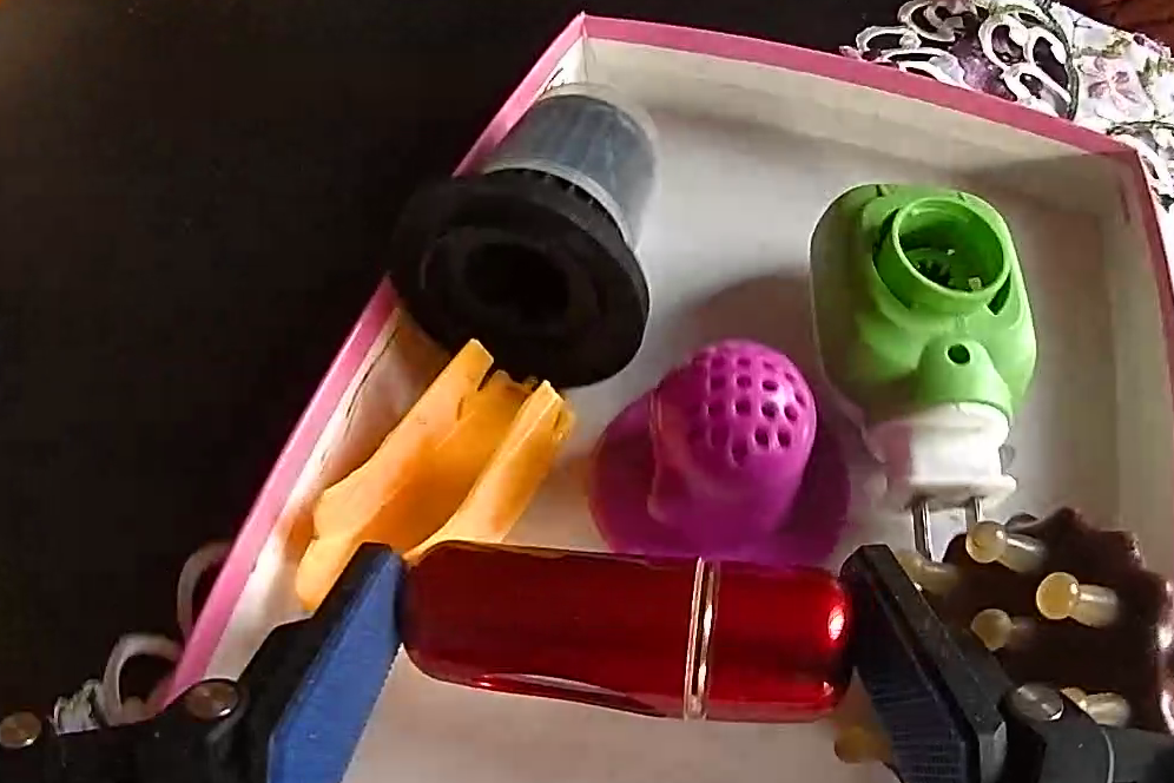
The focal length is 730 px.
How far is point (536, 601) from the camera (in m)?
0.10
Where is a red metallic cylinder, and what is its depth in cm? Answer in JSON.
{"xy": [622, 633], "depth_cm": 9.8}
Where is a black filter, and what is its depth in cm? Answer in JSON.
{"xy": [510, 255], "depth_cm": 15.6}
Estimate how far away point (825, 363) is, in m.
0.16
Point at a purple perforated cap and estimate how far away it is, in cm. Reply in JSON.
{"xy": [720, 462], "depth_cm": 12.3}
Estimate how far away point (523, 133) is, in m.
0.16
